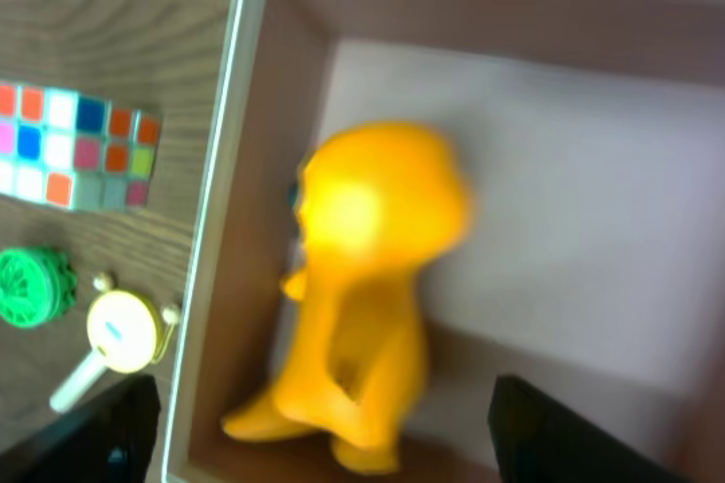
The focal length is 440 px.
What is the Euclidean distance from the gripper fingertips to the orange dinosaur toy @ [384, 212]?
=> The distance separating the orange dinosaur toy @ [384, 212] from the fingertips is 7.8 centimetres.
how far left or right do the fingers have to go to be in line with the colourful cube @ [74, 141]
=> The off-center distance of the colourful cube @ [74, 141] from the gripper centerline is 11.5 centimetres to the left.
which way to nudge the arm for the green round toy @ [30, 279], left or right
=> To center on the green round toy @ [30, 279], the arm must translate left.
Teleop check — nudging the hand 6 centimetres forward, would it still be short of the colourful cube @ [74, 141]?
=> Yes
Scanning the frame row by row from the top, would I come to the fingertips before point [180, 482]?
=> Yes.
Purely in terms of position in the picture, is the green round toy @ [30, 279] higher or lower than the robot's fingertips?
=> In the picture, the green round toy @ [30, 279] appears higher than the robot's fingertips.
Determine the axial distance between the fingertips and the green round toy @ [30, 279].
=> The fingertips would come level with the green round toy @ [30, 279] after a forward move of 16.2 centimetres.
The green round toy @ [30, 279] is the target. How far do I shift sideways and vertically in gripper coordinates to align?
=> In the gripper's own frame, pointing the fingers straight at the green round toy @ [30, 279] calls for a shift of 18.0 centimetres to the left and 6.4 centimetres down.
